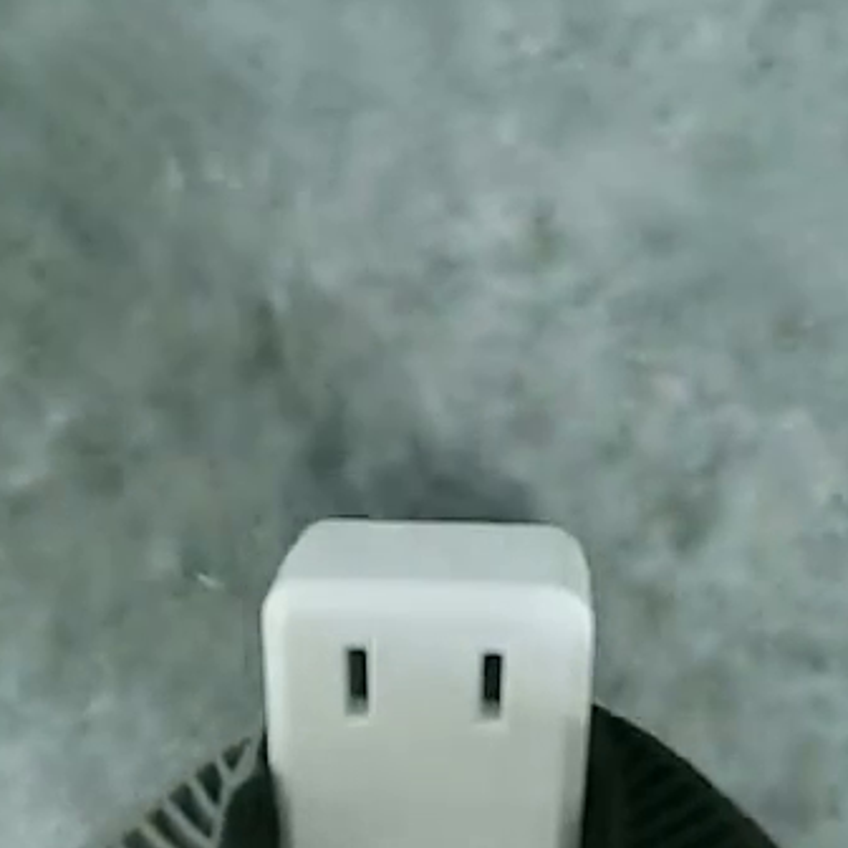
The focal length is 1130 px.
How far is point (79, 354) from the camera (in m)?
0.128
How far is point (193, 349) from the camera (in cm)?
12.7
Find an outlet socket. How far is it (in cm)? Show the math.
Position in the image: (427, 634)
Opposite edges: (273, 783), (584, 783)
Size in pixels = 584 - 273 = 311 px
Actual size ≈ 3.0 cm
Distance from the camera = focal length · actual size / size in pixels = 1130 · 3.0 / 311 = 10.9 cm
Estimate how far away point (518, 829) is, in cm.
10.9
